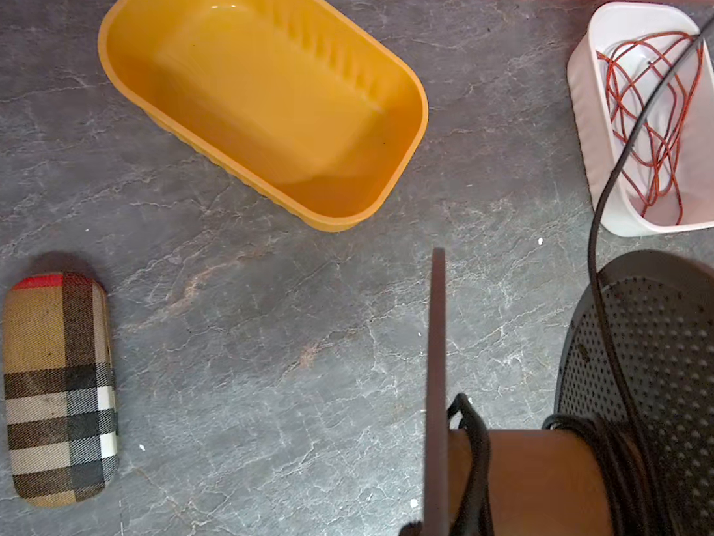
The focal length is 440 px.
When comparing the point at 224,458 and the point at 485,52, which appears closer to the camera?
the point at 224,458

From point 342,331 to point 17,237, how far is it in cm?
26.6

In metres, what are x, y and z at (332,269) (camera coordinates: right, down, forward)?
(-0.020, 0.002, 0.431)

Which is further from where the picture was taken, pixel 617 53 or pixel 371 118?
pixel 617 53

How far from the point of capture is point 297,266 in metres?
0.427

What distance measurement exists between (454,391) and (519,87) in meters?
0.332

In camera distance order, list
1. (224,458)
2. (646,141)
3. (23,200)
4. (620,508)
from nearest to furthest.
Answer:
(620,508)
(224,458)
(23,200)
(646,141)

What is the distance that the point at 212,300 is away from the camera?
0.414 metres

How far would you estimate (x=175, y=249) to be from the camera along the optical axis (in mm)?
419

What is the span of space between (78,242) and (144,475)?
7.34 inches

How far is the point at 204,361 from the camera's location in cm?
40.3

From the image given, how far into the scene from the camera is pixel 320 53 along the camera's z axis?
1.496 feet

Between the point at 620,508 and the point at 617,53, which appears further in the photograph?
the point at 617,53

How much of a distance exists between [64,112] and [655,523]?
49.6cm

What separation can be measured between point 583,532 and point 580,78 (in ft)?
1.618

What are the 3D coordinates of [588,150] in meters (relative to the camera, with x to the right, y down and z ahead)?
(0.263, -0.125, 0.467)

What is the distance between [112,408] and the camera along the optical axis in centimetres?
37.0

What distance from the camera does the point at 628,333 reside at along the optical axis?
12.2cm

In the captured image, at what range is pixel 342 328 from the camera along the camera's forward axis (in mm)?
420

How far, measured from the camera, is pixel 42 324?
363 millimetres

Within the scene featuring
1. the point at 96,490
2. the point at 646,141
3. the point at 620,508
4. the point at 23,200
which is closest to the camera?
the point at 620,508

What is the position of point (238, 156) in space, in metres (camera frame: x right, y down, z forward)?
(-0.103, -0.094, 0.436)

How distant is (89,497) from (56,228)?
0.202 m
